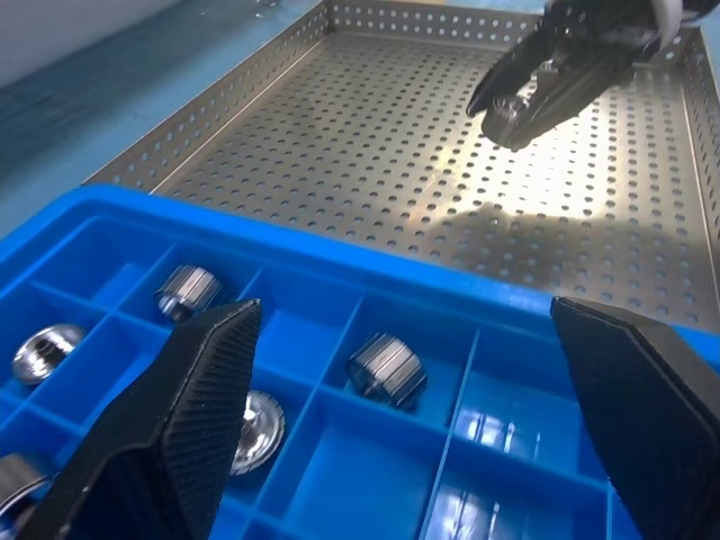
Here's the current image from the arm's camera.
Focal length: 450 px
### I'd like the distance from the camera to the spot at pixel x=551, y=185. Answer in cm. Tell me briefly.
32.9 cm from the camera.

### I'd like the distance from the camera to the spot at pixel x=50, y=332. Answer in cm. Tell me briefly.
22.1 cm from the camera.

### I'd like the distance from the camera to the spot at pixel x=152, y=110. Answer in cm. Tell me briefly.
44.8 cm from the camera.

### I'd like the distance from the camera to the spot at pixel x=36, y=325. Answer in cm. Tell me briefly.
22.9 cm from the camera.

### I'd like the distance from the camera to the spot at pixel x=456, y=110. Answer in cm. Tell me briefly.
41.1 cm from the camera.

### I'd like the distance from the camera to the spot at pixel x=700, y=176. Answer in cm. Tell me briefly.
32.0 cm from the camera.

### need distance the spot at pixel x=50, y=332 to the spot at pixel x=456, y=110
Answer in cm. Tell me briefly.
~36.1 cm

